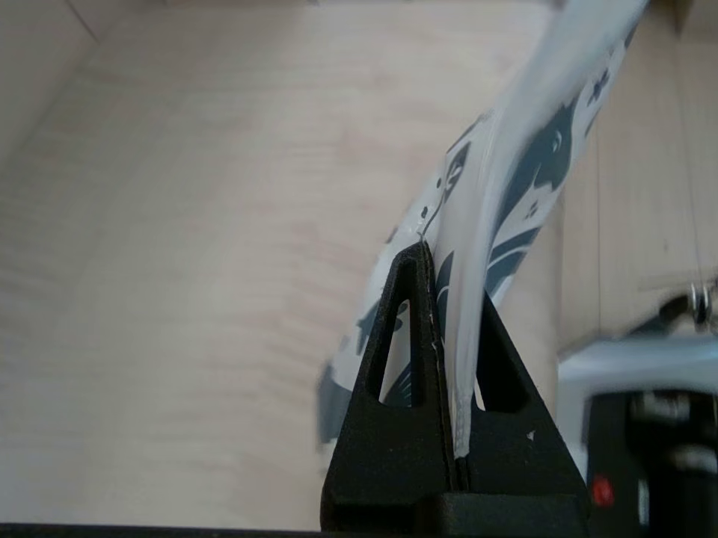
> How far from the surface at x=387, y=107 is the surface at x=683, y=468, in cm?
Estimated: 64.4 cm.
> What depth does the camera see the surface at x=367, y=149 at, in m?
Approximately 0.283 m.
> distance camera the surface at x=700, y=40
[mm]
I'd estimate 1258 mm.
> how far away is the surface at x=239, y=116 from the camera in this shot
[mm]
The surface at x=239, y=116 sits about 317 mm away.
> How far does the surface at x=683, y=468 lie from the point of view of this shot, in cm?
62.3 cm or so.
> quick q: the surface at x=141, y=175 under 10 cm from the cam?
nope
